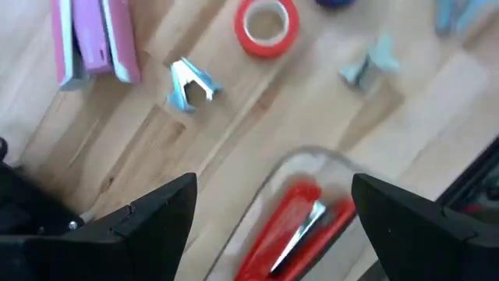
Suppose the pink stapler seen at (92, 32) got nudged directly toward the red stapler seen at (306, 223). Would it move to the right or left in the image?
right
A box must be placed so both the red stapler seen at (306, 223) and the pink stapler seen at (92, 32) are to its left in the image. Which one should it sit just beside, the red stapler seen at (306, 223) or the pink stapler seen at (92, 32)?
the red stapler
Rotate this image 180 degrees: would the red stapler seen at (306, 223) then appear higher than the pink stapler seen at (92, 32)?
yes
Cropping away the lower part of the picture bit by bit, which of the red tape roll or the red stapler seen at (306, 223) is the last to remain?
the red tape roll
